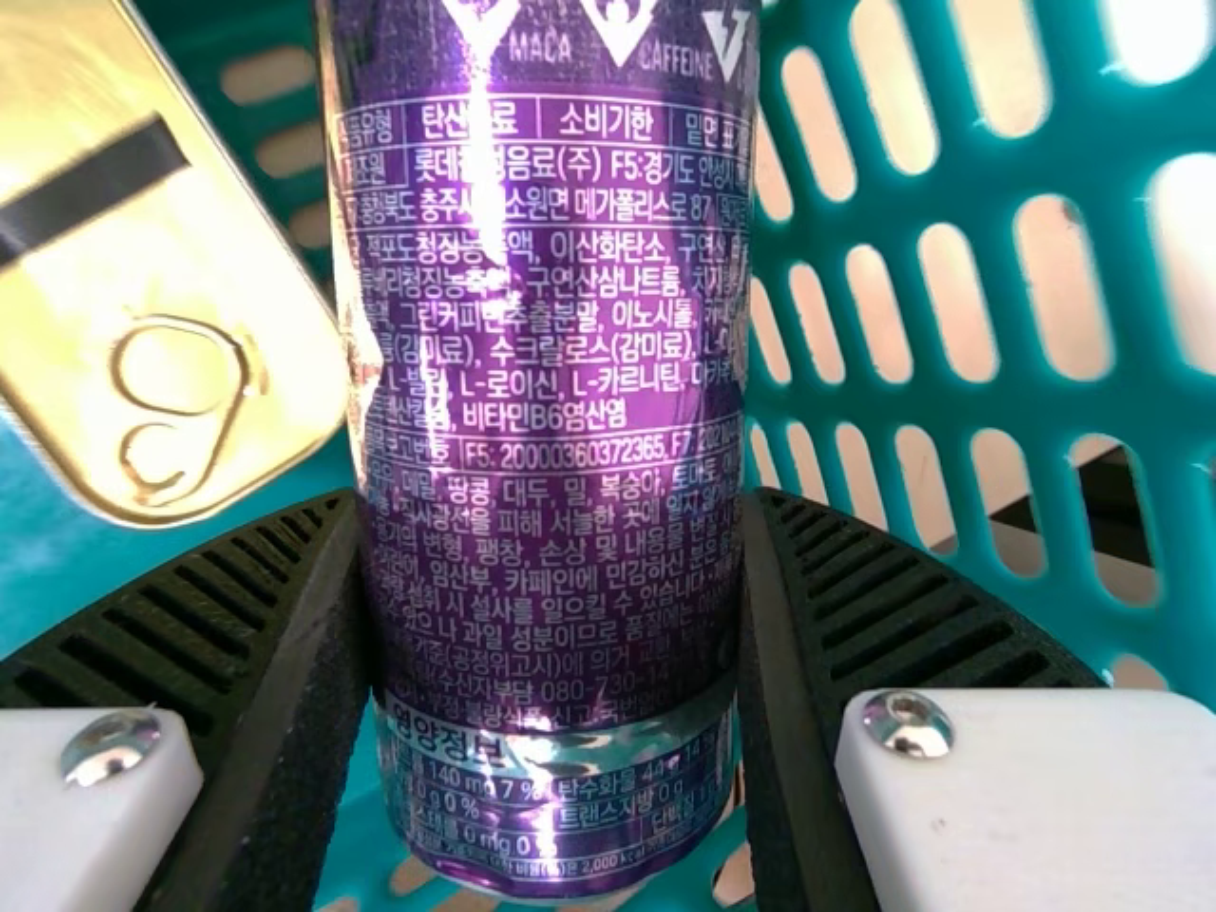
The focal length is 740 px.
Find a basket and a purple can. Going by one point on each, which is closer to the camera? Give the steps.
Basket: at (985, 285), depth: about 10.9 cm
Purple can: at (542, 156), depth: about 8.1 cm
Depths: 8.1 < 10.9
Answer: purple can
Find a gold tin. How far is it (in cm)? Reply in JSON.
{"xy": [175, 365], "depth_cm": 13.3}
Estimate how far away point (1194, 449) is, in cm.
9.1
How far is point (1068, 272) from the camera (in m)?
0.10
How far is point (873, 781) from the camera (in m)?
0.06
